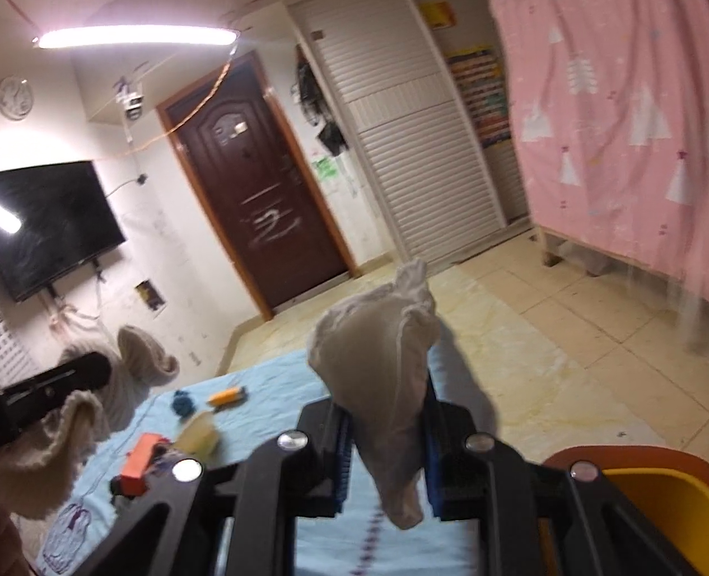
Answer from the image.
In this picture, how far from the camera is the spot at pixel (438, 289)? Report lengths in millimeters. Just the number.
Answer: 2044
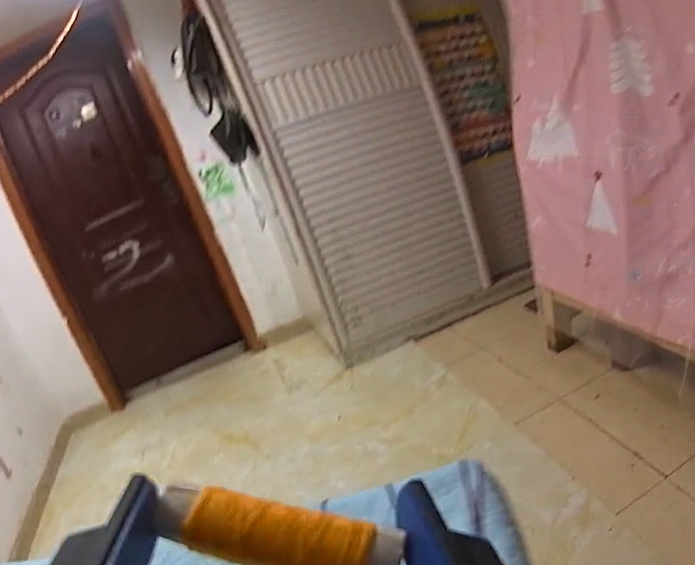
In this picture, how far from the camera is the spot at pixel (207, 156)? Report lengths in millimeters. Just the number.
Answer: 2437
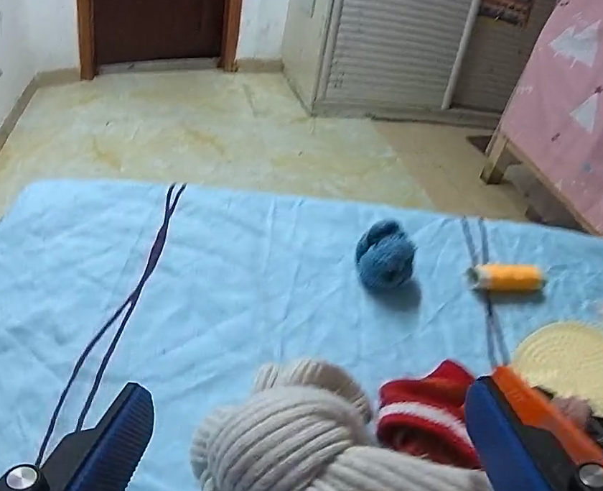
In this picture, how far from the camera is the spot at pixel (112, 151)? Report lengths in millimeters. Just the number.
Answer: 1670
